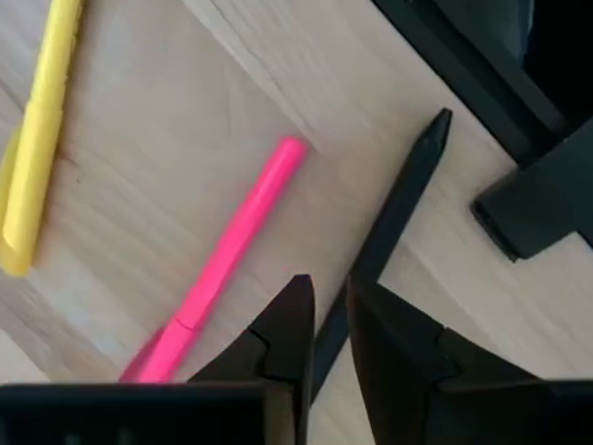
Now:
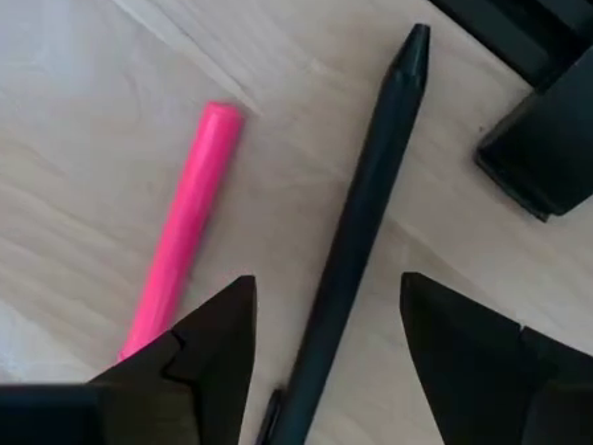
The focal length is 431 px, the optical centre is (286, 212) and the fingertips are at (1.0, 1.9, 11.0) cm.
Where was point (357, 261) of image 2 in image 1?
[375, 269]
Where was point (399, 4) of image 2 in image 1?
[430, 90]
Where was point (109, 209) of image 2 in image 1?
[186, 203]
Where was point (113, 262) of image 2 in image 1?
[180, 244]
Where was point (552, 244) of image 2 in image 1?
[517, 280]
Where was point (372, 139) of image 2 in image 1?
[399, 184]
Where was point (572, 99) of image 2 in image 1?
[543, 178]
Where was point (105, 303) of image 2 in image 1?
[165, 275]
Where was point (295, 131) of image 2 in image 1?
[342, 166]
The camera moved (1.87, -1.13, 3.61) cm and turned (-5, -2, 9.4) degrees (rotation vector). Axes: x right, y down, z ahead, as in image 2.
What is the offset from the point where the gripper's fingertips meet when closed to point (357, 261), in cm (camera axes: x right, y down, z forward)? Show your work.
Match in image 1: (375, 269)
Lens distortion: small
Without the rotation = (375, 269) rotated by (5, 2, -9.4) degrees = (395, 215)
Parallax in y = 215 - 261 = -46 px
Pixels from centre = 215 - 212 = 3 px
Depth = (focal length · move down - pixels from centre · move ahead) / parallax = (431 · (-1.13) - 3 · 3.61) / (-46) = (-487.03 - 10.83) / (-46) = -497.86 / (-46) = 10.8 cm
Right of the camera = (x - centre x) · depth / focal length = (357 - 286) · 10.8 / 431 = 1.8 cm
Down from the camera = (y - centre y) · depth / focal length = (261 - 212) · 10.8 / 431 = 1.2 cm
Offset = (right, down, depth) - fingertips = (1.8, 1.2, 10.8) - (1.0, 1.9, 11.0) = (0.8, -0.7, -0.2) cm
Between the fingers? yes
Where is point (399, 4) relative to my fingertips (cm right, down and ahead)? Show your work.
Match in image 1: (430, 90)
Lens distortion: small
Without the rotation = (430, 90) rotated by (5, 2, -9.4) degrees = (426, 22)
Parallax in x = 426 - 399 = 27 px
Pixels from centre = 426 - 286 = 140 px
Depth = (focal length · move right - pixels from centre · move ahead) / parallax = (431 · 1.87 - 140 · 3.61) / 27 = (805.97 - 505.4) / 27 = 300.57 / 27 = 11.1 cm
Right of the camera = (x - centre x) · depth / focal length = (399 - 286) · 11.1 / 431 = 2.9 cm
Down from the camera = (y - centre y) · depth / focal length = (4 - 212) · 11.1 / 431 = -5.4 cm
Offset = (right, down, depth) - fingertips = (2.9, -5.4, 11.1) - (1.0, 1.9, 11.0) = (1.9, -7.3, 0.1) cm
Between the fingers? no
